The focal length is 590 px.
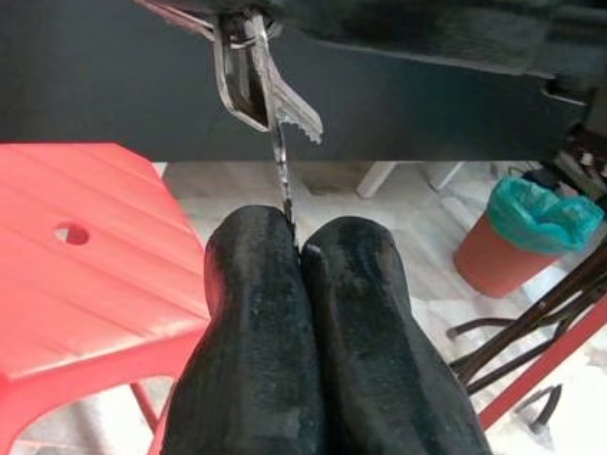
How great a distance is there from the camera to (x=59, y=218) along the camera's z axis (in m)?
0.539

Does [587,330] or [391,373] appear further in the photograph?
[587,330]

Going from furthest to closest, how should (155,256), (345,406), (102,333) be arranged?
(155,256)
(102,333)
(345,406)

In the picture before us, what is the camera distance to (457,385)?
6.7 cm

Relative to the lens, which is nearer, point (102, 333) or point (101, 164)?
point (102, 333)

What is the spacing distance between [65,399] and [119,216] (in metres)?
0.198

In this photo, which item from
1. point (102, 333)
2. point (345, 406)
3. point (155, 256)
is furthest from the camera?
point (155, 256)

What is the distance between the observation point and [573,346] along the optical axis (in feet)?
2.099

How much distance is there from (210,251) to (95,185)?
1.771 ft

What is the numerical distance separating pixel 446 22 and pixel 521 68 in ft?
0.046

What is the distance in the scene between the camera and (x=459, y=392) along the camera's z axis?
0.066m

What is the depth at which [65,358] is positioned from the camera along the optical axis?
43.6 centimetres

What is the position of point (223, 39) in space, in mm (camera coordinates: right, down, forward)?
(-12, -29, 88)

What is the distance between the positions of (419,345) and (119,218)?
0.543m

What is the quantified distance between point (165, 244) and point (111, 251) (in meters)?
0.056

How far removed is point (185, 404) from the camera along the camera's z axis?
6.3cm

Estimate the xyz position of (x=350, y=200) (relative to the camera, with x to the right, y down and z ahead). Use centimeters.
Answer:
(13.2, -7.8, 167.1)

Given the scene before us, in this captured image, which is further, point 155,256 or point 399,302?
point 155,256

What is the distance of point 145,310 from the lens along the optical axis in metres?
0.500

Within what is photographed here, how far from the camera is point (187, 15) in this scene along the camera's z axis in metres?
0.089

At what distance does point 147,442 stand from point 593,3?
3.039ft

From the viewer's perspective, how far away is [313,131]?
13.1 cm

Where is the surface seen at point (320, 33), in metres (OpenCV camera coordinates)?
(0.002, -0.026, 0.078)
